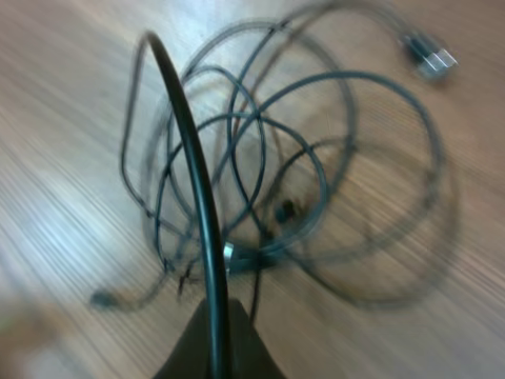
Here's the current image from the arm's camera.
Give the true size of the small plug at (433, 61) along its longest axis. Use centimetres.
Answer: 3.6
